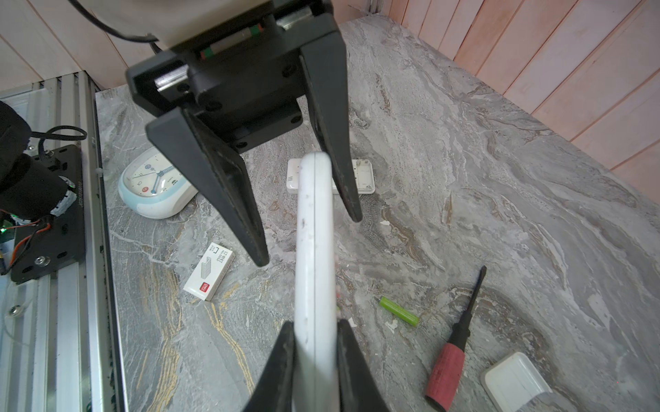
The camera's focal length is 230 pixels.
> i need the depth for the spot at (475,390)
Around 228 mm
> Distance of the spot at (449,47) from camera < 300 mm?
No
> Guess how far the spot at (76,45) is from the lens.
Around 444 mm
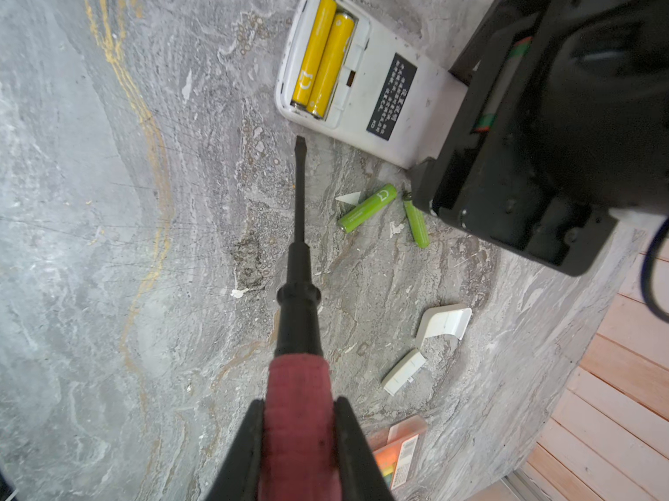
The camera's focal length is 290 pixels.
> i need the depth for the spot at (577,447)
Around 588 mm
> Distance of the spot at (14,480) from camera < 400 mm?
Yes
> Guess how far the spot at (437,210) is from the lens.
Around 131 mm
